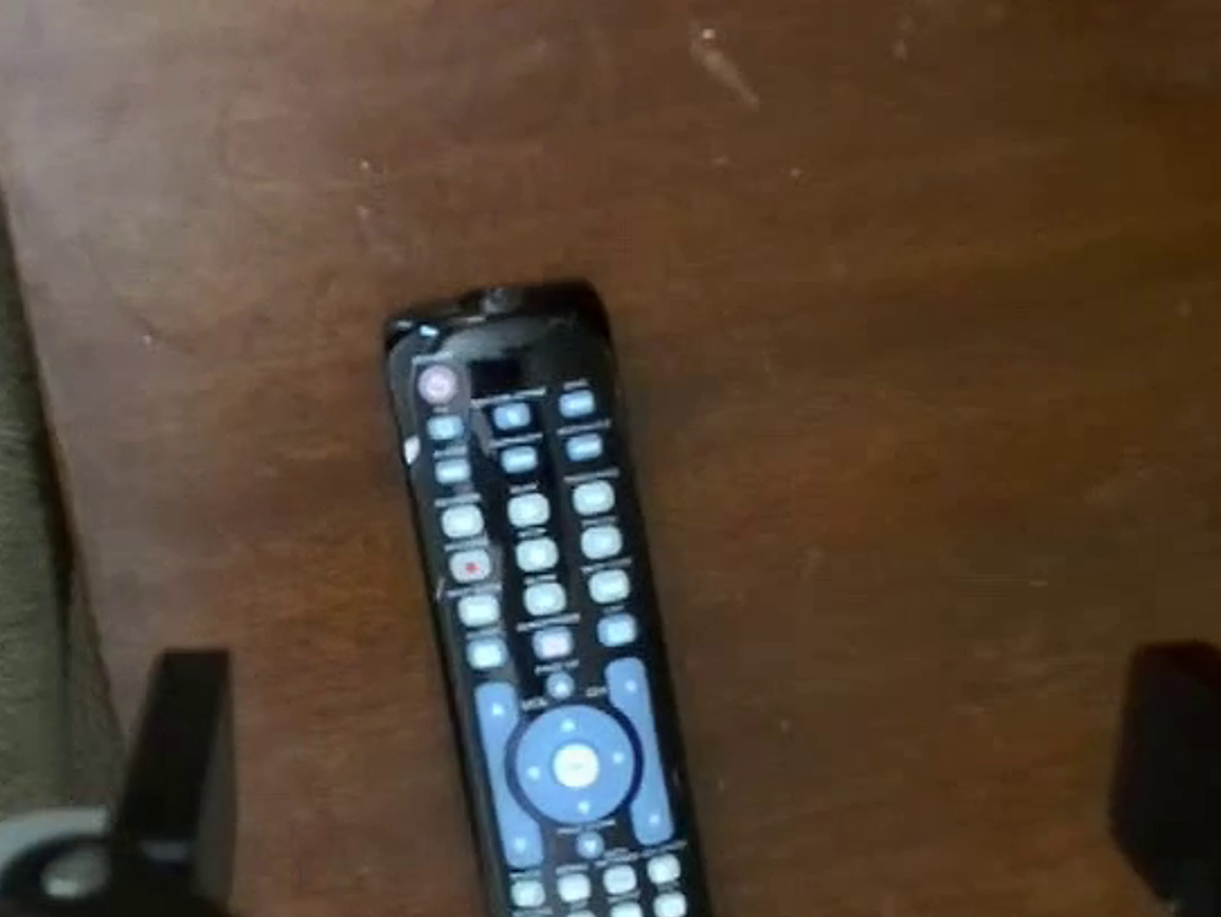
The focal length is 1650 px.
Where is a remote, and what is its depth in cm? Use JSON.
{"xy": [498, 359], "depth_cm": 37.0}
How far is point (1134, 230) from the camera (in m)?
0.396
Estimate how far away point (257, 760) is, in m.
0.388
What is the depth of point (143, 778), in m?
0.131
